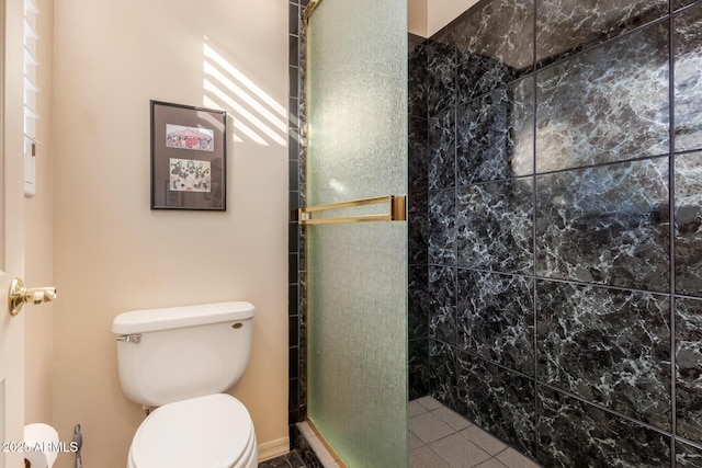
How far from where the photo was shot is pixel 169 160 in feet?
4.88

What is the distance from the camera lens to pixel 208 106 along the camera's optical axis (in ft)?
5.17

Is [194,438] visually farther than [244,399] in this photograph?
No

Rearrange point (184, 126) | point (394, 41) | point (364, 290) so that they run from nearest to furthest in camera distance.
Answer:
point (394, 41) → point (364, 290) → point (184, 126)

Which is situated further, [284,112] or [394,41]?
[284,112]

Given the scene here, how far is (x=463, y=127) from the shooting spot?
208 centimetres

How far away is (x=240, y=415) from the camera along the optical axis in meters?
1.19

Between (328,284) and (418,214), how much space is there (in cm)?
103

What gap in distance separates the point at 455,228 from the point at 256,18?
1657 millimetres

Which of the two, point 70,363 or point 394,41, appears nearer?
point 394,41

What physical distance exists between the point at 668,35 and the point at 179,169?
2025 mm

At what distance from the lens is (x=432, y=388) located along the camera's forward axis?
229 cm

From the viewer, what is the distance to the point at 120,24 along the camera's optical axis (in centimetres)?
142

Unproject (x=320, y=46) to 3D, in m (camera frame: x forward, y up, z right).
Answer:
(1.63, 0.94, -0.15)

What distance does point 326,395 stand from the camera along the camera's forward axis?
1.56 metres

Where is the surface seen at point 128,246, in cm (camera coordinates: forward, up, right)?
(143, -5, -98)

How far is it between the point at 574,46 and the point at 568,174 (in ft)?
1.91

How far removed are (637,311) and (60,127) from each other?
2421 mm

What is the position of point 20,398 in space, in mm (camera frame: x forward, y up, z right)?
(700, -354, -711)

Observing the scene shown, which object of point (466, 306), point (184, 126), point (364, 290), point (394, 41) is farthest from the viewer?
point (466, 306)

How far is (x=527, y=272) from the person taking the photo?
1709 millimetres

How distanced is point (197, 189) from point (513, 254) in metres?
1.66

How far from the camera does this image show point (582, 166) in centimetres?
146
